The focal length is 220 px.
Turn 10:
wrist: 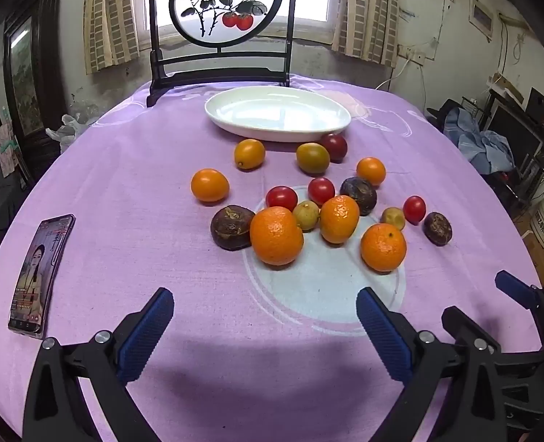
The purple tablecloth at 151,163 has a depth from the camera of 27 cm.
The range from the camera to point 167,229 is 20 cm.
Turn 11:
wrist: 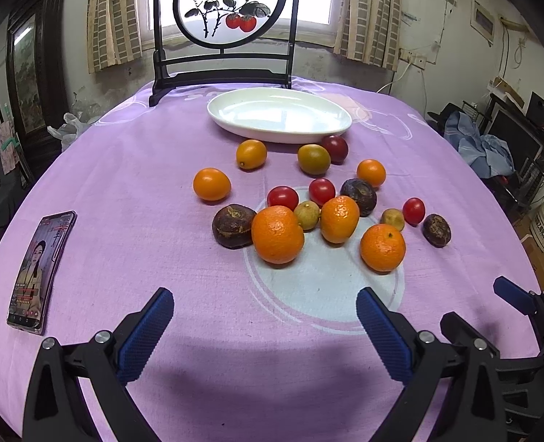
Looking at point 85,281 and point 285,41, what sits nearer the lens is point 85,281.
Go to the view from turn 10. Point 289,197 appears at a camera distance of 21 cm.
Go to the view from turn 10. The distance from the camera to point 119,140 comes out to 31 cm.
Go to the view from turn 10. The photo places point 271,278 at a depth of 17 cm.
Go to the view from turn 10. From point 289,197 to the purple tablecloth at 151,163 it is 20 cm.
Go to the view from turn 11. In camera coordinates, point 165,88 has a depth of 48 cm.
